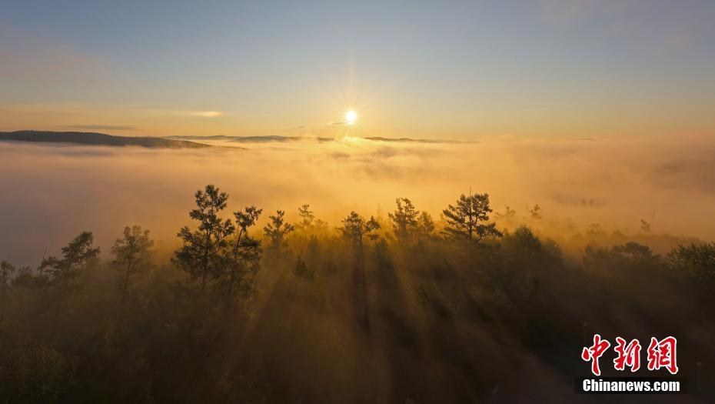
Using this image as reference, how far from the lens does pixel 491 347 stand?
151ft

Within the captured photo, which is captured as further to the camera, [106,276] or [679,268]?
[106,276]

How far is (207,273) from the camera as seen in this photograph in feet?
140

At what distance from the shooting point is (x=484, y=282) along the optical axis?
5750 cm

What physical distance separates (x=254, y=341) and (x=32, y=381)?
70.7 ft

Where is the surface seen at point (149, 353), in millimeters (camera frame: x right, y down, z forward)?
(-25651, 18681, 38219)

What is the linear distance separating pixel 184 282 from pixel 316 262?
100ft

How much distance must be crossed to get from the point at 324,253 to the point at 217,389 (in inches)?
1704

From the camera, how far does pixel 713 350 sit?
45312mm

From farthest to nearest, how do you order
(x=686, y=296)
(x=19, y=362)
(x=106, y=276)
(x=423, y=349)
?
(x=106, y=276), (x=686, y=296), (x=423, y=349), (x=19, y=362)

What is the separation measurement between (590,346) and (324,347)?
140 feet

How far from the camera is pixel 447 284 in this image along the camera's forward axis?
58656mm

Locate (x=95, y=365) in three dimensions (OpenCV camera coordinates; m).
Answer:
(-29.60, 18.51, 35.03)

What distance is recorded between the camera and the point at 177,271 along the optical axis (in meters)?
67.0

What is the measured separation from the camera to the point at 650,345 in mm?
46656

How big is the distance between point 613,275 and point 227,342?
246 feet

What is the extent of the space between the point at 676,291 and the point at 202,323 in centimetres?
7816

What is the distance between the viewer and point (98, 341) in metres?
37.9

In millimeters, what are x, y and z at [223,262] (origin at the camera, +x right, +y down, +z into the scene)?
(-18063, 8177, 41719)

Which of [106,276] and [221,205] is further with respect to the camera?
[106,276]

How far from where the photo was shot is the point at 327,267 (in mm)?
66812

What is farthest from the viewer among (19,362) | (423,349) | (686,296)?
(686,296)

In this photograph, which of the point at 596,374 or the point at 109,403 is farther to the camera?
the point at 596,374
